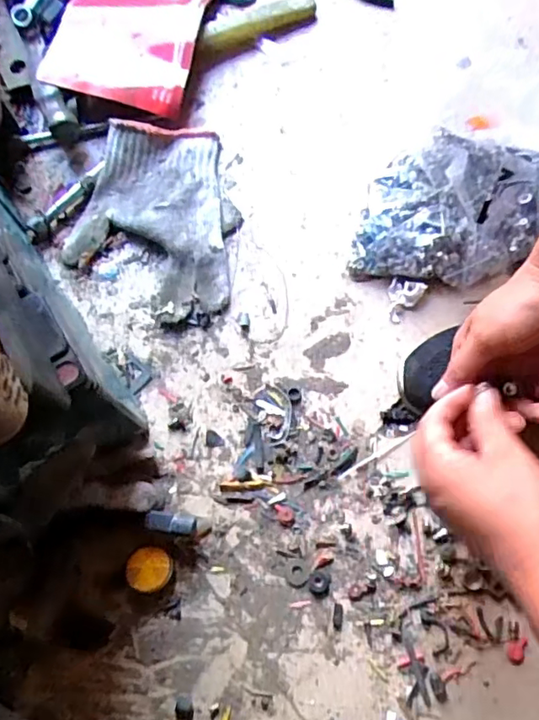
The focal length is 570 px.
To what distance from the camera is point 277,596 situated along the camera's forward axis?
46.2 cm

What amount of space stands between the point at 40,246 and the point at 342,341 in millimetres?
305

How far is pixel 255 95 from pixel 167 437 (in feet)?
1.211

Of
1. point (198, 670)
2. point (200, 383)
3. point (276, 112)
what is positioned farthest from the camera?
point (276, 112)

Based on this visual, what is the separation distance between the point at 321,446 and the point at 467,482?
177 millimetres

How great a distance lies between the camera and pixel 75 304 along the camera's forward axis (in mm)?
534

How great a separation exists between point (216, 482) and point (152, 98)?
383mm

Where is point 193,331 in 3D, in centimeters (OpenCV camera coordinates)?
(-7.1, -2.6, 52.6)

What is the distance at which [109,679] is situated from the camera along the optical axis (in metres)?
0.445

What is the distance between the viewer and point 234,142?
0.580 meters

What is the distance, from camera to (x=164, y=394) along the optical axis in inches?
20.12

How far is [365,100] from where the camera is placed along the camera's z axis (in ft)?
1.973

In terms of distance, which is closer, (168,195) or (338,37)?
(168,195)

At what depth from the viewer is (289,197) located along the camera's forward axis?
0.570 meters

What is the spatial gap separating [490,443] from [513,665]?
209mm

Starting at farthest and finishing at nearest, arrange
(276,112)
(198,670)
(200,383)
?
1. (276,112)
2. (200,383)
3. (198,670)

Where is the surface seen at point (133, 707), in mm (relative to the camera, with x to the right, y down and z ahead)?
(-106, 270, 440)

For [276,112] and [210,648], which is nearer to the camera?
[210,648]

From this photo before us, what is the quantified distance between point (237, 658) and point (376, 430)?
21.8cm

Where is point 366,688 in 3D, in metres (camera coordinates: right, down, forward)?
(0.076, 0.256, 0.443)

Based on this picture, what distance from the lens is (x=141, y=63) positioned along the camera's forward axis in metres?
0.569

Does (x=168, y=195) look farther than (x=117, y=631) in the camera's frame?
Yes

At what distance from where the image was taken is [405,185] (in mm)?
539
